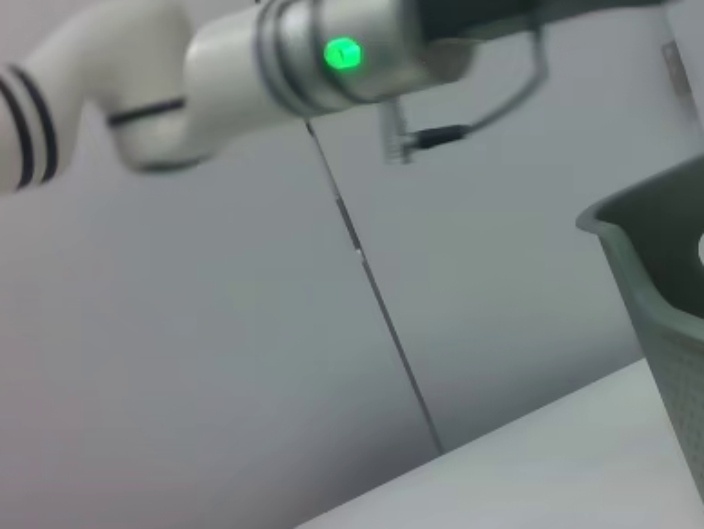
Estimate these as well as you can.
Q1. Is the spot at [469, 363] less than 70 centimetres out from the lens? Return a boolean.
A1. false

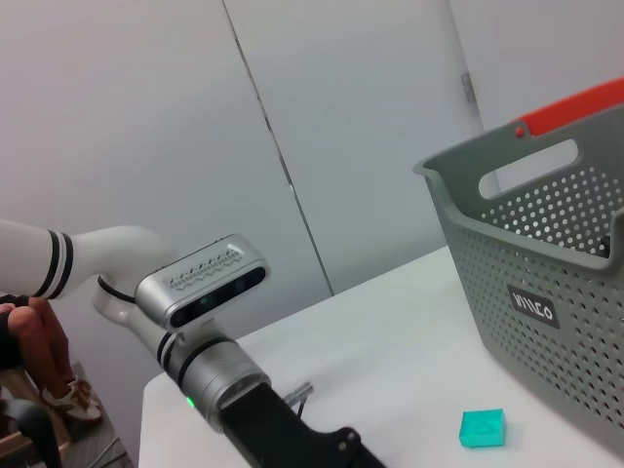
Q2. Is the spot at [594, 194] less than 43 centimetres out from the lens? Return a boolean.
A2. false

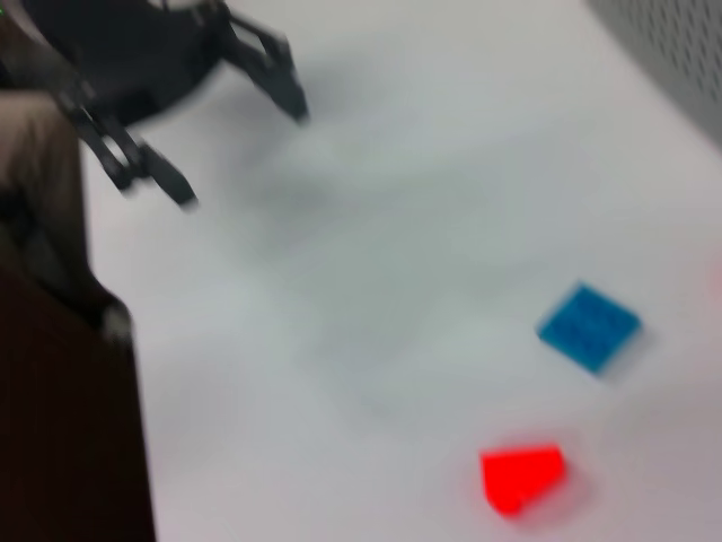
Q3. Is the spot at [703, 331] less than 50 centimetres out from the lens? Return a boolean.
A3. true

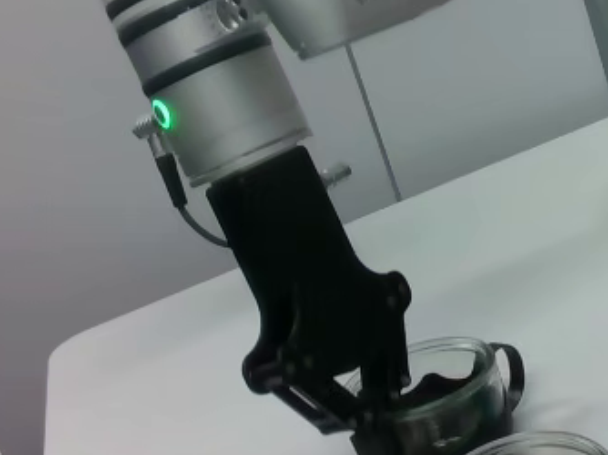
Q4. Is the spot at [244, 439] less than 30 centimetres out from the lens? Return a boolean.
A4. false

